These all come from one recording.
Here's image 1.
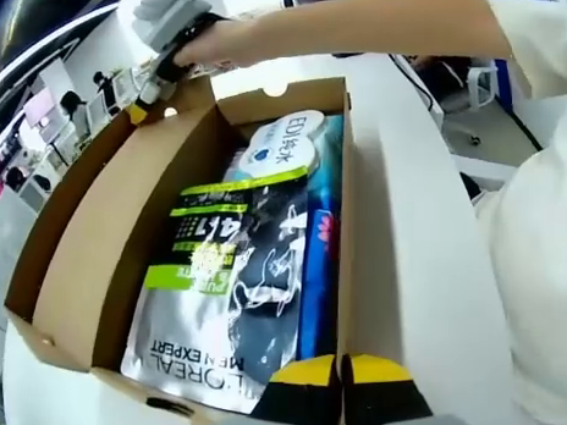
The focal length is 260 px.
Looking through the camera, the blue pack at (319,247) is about 15.3 cm away.
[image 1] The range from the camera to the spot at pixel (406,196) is 23.1 cm.
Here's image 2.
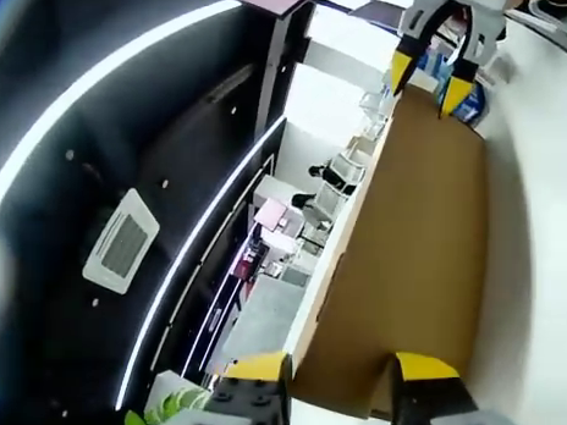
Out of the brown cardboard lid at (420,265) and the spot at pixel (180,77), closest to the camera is the brown cardboard lid at (420,265).
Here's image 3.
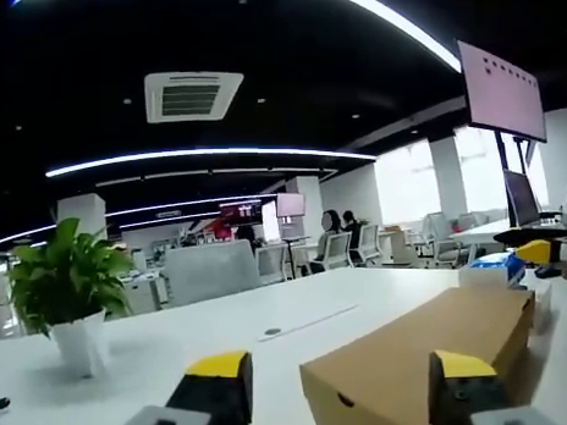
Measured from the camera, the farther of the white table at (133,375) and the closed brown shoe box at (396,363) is the white table.
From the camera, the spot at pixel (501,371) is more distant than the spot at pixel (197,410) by 8.1 cm.
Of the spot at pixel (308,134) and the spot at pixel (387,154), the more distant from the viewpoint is the spot at pixel (387,154).
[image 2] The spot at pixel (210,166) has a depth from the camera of 400.6 cm.
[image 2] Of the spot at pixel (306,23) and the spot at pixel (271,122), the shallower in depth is the spot at pixel (306,23).
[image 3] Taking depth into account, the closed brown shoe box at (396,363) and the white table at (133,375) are 49.8 cm apart.
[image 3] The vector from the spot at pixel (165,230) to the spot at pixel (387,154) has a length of 521.1 cm.
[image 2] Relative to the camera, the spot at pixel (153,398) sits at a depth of 364.4 cm.
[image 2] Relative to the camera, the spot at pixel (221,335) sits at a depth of 510.7 cm.
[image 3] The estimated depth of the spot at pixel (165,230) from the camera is 535.9 cm.
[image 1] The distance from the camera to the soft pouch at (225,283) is 14.7 cm.
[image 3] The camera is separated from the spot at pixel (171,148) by 367.2 cm.
